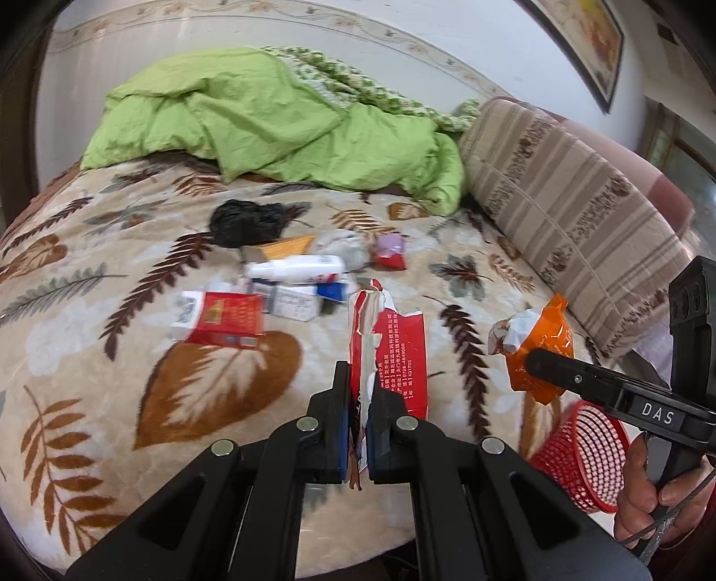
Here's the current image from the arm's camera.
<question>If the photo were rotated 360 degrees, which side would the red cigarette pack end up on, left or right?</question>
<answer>Left</answer>
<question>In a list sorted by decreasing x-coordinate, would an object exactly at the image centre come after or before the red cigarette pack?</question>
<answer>Before</answer>
